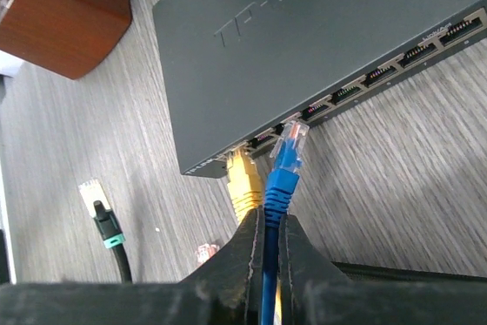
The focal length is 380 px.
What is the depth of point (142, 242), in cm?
24.1
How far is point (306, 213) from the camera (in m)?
0.166
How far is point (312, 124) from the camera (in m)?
0.161
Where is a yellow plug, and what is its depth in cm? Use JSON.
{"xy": [244, 180], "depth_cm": 16.4}
